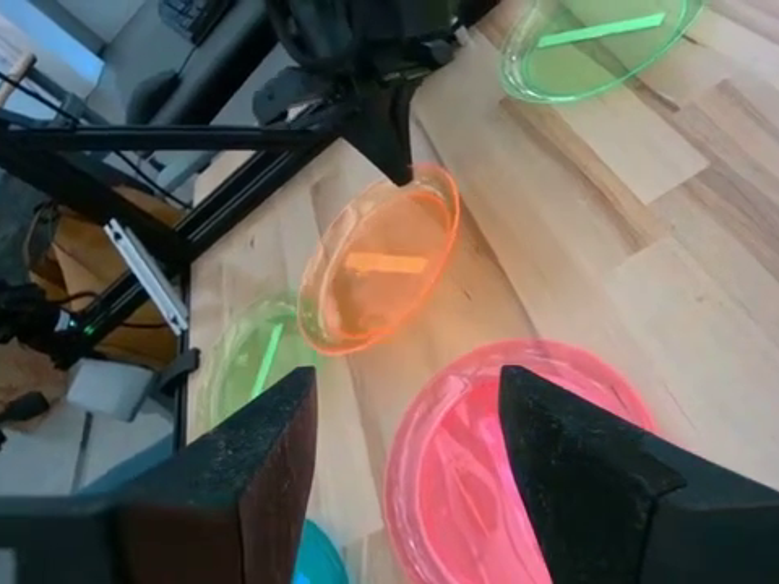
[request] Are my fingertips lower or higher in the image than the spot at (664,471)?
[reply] Higher.
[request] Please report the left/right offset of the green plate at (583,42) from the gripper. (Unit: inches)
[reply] 6.4 in right.
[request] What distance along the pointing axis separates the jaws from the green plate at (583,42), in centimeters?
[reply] 36.4 cm.
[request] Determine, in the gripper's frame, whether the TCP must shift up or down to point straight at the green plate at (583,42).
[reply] Up.
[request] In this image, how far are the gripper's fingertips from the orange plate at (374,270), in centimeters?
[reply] 33.4 cm.
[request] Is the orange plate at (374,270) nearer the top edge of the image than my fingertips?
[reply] Yes.
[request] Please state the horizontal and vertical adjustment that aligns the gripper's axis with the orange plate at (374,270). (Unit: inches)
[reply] 0.1 in left and 3.1 in down.
